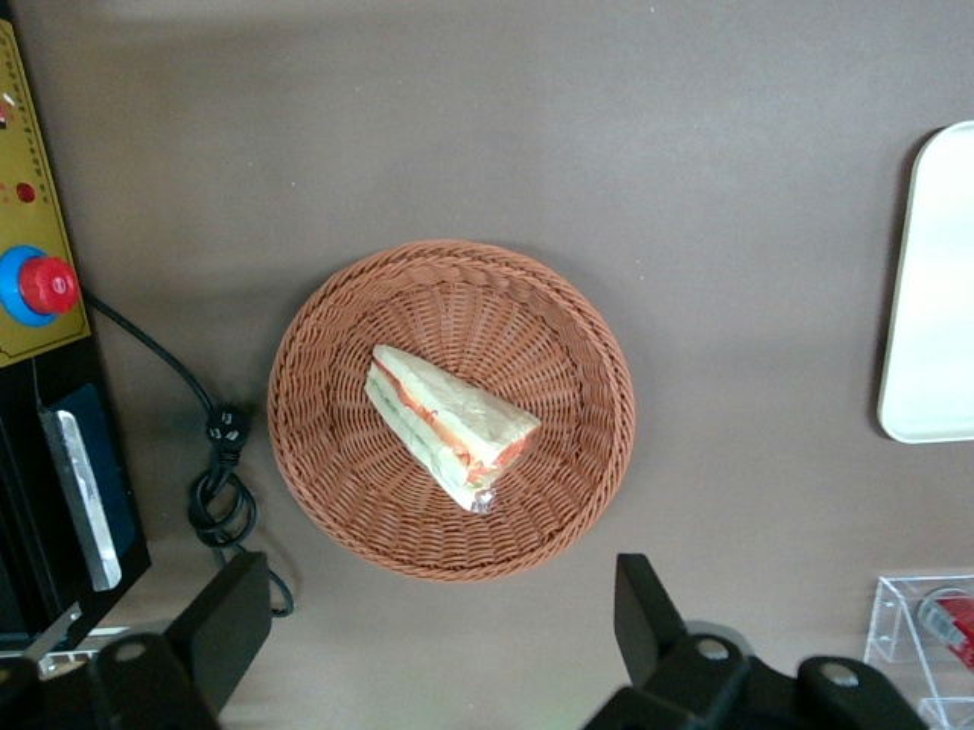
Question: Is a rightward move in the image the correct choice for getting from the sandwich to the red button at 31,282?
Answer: No

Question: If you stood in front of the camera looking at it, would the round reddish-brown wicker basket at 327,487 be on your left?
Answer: No

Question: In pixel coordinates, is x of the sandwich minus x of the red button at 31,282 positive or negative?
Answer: Positive

